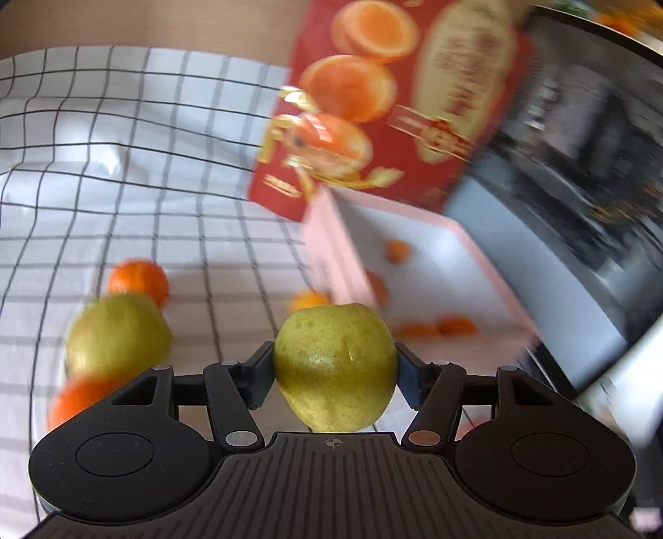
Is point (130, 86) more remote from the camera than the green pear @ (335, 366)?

Yes

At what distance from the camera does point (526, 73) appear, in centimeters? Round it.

29

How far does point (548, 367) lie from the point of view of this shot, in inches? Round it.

11

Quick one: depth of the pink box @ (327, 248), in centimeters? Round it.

27

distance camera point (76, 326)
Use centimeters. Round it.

12

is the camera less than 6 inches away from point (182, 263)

No

